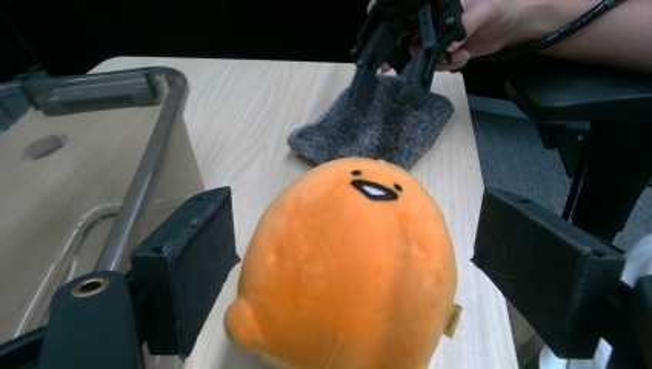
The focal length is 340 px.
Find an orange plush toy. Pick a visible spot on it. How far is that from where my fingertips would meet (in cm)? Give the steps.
Where the fingertips would meet: at (354, 206), depth: about 11.4 cm
Orange plush toy: at (343, 303), depth: about 15.9 cm
Forward = object depth - fingertip depth = 15.9 - 11.4 = 4.5 cm
Right of the fingertips: about -0.1 cm
Down from the fingertips: about 4.9 cm
Distance = sqrt(forward^2 + right^2 + down^2) = sqrt(4.5^2 + (-0.1)^2 + 4.9^2) = 6.7 cm
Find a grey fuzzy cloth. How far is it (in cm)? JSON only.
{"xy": [389, 134], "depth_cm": 33.7}
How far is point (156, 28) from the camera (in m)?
1.223
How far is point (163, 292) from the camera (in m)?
0.065
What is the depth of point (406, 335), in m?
0.164
